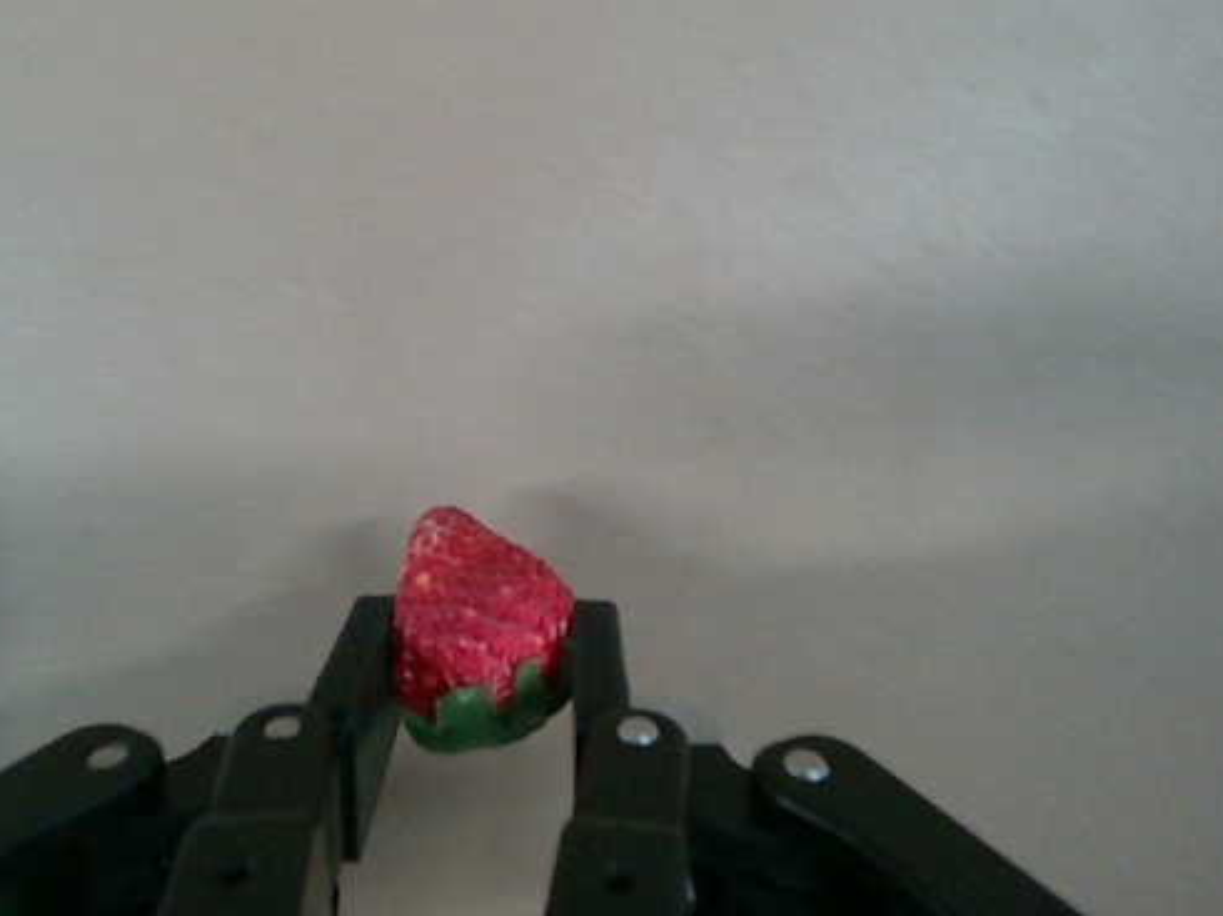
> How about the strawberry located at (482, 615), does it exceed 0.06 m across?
nope
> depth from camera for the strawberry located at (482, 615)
0.142 m
